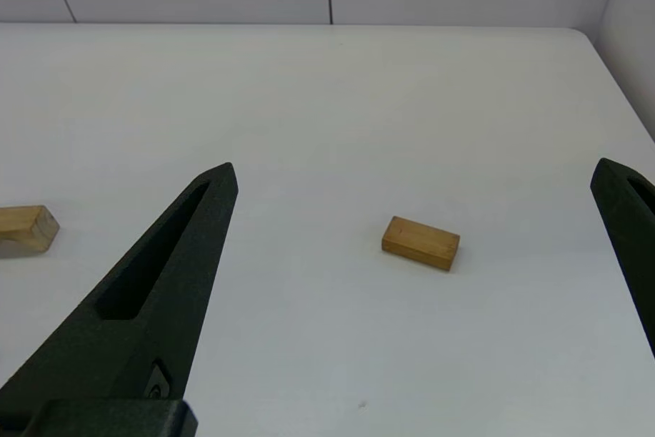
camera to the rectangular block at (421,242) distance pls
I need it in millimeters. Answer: 355 millimeters.
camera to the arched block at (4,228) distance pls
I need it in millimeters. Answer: 367 millimeters.
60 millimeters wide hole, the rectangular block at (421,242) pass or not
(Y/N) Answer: Y.
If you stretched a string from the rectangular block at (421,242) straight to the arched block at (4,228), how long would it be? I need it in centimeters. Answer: 33.3 centimeters.
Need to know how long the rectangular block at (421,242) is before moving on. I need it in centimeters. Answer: 5.7 centimeters.
